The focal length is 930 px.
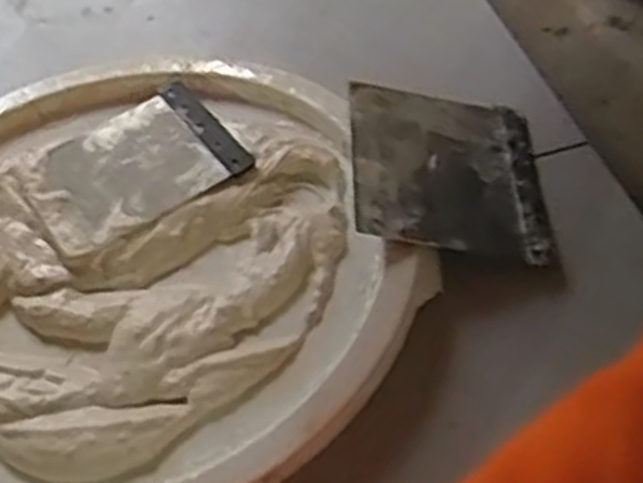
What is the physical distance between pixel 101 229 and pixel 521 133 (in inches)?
9.28

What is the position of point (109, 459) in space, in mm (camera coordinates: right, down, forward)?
(-87, 90, 399)

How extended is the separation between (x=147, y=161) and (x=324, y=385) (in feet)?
0.563

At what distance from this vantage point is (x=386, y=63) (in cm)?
57.9

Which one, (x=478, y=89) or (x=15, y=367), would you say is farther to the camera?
(x=478, y=89)

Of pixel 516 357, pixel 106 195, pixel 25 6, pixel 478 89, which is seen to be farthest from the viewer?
pixel 25 6

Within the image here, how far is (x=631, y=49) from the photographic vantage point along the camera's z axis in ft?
1.979

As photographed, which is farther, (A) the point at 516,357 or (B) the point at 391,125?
(B) the point at 391,125

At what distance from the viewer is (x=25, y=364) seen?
44.0cm

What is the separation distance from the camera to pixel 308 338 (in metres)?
0.434

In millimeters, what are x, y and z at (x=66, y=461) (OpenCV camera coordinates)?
(-104, 90, 398)

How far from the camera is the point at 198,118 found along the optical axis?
519 mm

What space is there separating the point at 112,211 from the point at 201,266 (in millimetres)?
54

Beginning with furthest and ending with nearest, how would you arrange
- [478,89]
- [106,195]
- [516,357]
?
[478,89] > [106,195] > [516,357]

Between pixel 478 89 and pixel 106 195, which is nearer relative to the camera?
pixel 106 195

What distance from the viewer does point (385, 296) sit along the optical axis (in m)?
0.430

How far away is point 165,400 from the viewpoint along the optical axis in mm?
415

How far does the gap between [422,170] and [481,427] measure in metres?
0.141

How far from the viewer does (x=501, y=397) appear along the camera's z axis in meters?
0.421

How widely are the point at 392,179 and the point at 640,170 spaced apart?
163 mm

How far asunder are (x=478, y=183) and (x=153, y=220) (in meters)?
0.169

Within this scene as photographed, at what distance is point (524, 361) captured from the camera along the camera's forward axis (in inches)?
16.99

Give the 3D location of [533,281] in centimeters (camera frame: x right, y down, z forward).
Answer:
(10.6, 2.0, 45.6)
